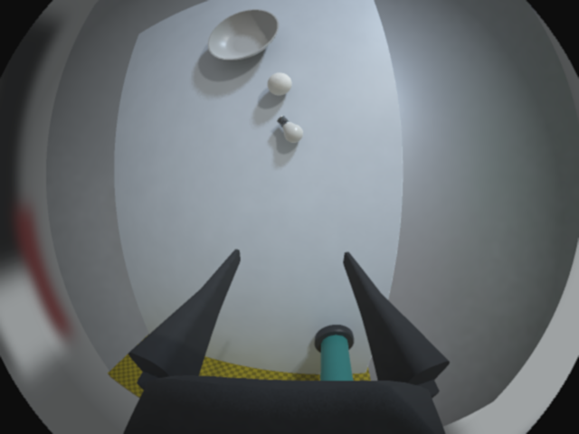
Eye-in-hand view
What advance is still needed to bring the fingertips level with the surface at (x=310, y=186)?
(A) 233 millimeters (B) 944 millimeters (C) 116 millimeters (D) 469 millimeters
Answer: (A)
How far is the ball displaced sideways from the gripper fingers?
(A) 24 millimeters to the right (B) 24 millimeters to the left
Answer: (B)
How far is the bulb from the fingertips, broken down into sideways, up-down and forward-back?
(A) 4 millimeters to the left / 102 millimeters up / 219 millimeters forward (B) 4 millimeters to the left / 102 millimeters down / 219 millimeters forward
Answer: (A)
